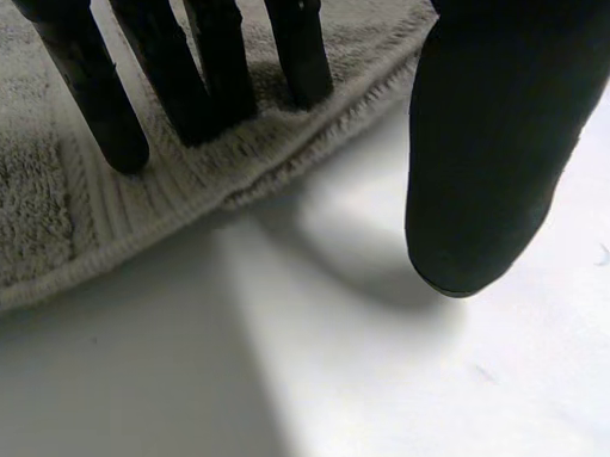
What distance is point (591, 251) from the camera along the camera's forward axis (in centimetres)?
17.2

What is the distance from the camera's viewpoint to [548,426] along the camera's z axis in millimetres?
142

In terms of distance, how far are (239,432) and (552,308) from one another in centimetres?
11.1

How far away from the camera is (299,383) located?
15.1 cm

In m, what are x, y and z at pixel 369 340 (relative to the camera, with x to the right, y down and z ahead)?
(0.021, 0.037, 0.158)

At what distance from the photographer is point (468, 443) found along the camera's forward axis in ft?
0.459

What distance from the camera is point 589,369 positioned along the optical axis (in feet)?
0.493

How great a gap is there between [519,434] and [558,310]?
0.045 meters

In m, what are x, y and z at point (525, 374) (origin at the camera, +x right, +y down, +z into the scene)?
(0.069, 0.046, 0.150)

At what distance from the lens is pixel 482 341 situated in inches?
6.14

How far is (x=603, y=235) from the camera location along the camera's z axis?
0.575 ft

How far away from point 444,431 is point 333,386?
0.035m

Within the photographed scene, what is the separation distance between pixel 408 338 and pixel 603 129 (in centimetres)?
13.0

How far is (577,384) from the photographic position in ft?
0.484

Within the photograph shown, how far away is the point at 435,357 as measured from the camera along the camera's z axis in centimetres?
15.4

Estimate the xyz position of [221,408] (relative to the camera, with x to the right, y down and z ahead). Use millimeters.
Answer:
(-26, 57, 149)
